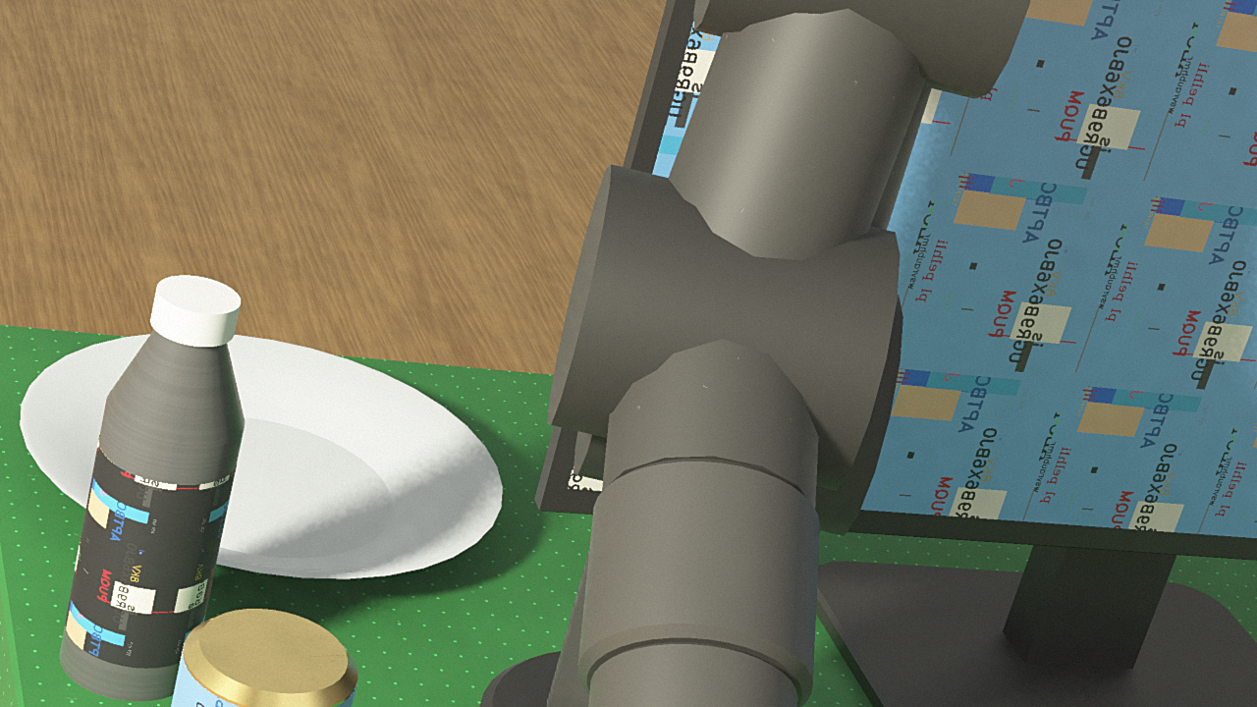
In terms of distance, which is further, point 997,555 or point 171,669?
point 997,555

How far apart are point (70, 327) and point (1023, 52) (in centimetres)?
196.4

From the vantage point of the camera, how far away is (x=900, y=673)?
1124 mm

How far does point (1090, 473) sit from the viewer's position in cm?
110.4

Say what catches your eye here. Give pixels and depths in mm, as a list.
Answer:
- plate (303, 460): 1174 mm

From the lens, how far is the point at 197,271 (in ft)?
9.886

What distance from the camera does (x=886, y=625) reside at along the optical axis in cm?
115.7

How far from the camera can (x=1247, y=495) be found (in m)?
1.135

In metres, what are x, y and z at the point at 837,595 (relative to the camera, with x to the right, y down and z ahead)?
(0.092, 0.107, 1.171)

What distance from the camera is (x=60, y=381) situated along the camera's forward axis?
115.0cm

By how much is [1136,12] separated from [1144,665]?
0.326m

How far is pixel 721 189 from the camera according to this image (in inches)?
32.72

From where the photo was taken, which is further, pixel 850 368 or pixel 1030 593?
pixel 1030 593

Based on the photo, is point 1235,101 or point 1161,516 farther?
point 1161,516

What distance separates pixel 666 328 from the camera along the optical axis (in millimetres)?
819

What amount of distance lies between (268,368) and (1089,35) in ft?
1.388

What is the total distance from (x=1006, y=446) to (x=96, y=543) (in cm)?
37.0

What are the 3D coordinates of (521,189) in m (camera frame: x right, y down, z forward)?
(-0.140, -0.216, 3.479)
